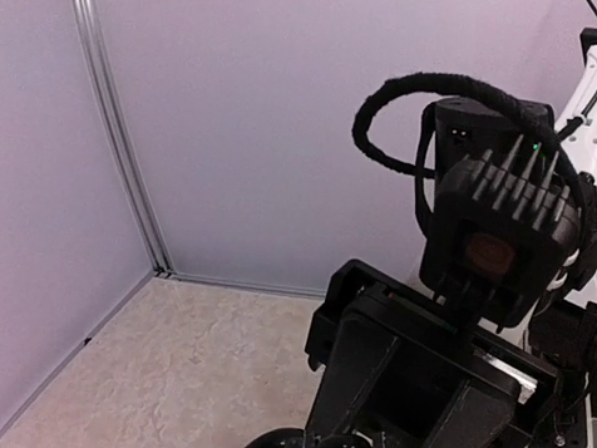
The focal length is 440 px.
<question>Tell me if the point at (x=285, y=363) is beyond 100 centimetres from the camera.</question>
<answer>No</answer>
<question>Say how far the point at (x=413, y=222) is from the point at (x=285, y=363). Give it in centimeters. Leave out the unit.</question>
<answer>28.9</answer>
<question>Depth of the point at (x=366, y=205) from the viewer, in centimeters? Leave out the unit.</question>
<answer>69.1</answer>
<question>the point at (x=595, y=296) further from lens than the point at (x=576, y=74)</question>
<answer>No</answer>
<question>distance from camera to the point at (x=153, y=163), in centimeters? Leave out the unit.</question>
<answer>83.4</answer>
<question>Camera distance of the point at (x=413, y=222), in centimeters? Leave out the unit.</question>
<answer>67.3</answer>
